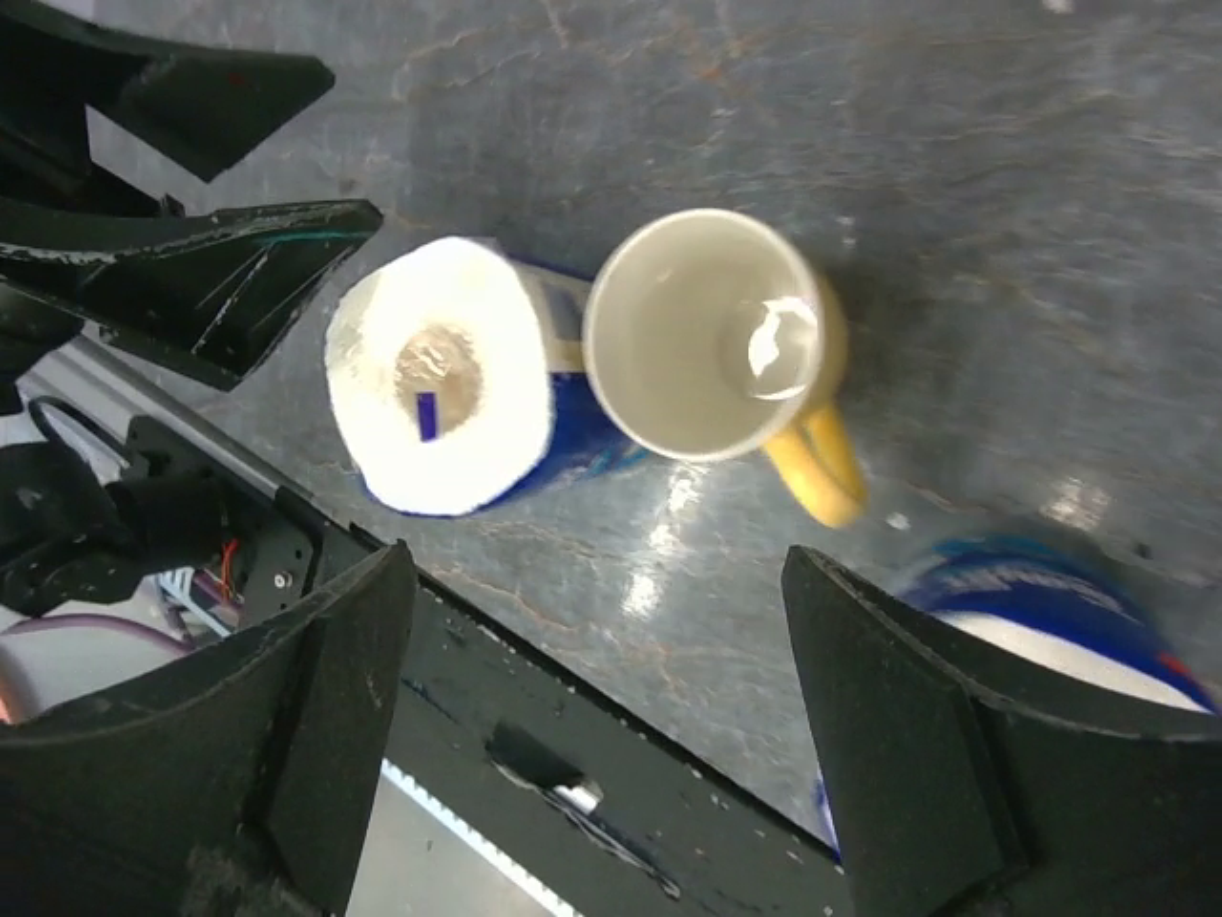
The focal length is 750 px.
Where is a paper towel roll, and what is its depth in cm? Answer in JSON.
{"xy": [455, 371], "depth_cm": 27.8}
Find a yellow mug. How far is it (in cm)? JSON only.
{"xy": [715, 335], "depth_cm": 33.2}
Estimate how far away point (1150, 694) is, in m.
0.19
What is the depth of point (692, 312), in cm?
30.1
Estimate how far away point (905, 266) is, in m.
0.30
